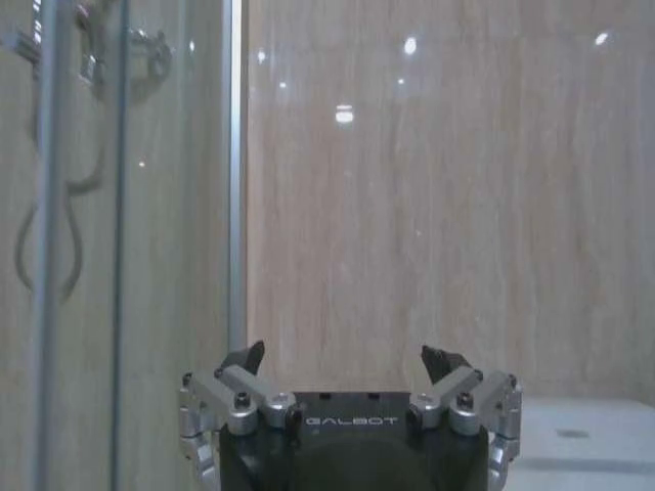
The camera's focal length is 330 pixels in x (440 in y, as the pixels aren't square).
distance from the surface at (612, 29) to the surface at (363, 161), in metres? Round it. 0.62 m
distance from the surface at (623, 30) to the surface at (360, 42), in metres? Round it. 0.61 m
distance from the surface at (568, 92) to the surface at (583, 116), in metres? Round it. 0.05 m
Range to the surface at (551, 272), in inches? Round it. 30 in
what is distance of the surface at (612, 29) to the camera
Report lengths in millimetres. 779 mm
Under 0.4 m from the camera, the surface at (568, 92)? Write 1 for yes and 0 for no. 0
